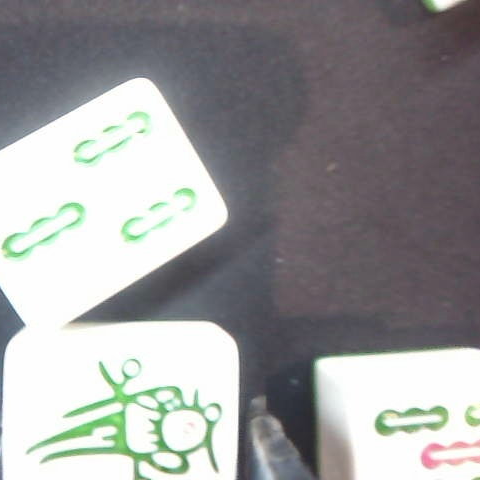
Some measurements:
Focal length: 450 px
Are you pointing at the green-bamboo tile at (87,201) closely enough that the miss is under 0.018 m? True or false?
False
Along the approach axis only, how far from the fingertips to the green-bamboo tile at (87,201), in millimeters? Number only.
12
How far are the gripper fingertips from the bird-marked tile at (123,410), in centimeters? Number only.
1.3
